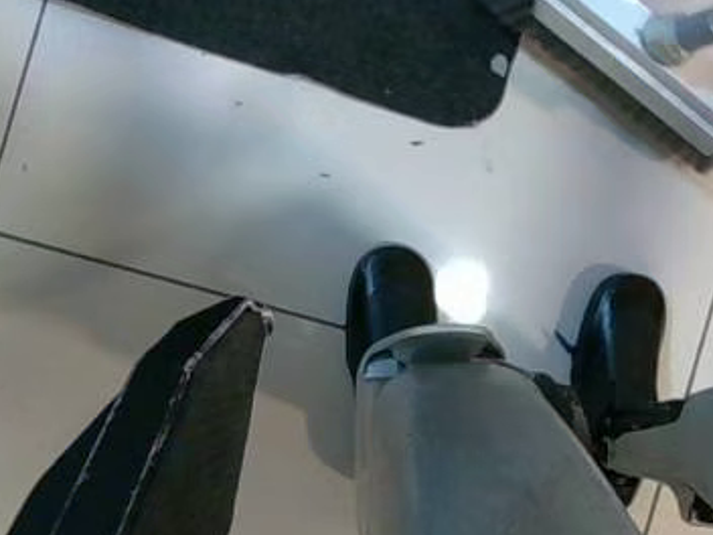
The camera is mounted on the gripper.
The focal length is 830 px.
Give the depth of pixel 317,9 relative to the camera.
65.6 cm, roughly.
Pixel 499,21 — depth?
Pixel 499,21 sits about 66.1 cm away.
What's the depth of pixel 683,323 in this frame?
70.7 cm or so.
